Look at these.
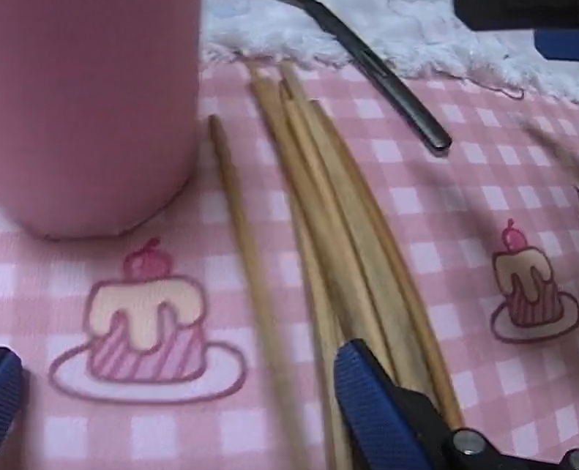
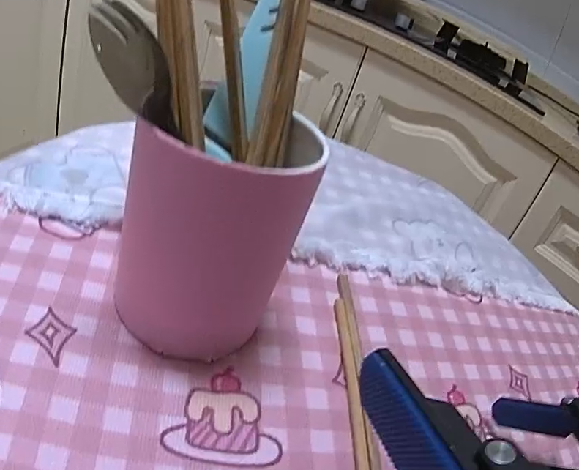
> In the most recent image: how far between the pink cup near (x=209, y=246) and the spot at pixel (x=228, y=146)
Best guess: 0.058 m.
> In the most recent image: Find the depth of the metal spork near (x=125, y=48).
I'd say 0.133 m.
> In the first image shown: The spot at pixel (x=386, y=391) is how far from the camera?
I'd say 0.097 m.
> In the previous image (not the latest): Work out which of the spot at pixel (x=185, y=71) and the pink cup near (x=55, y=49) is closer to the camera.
The pink cup near (x=55, y=49) is in front.
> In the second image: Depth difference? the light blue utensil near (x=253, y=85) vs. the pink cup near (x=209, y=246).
Roughly 0.034 m farther from the camera.
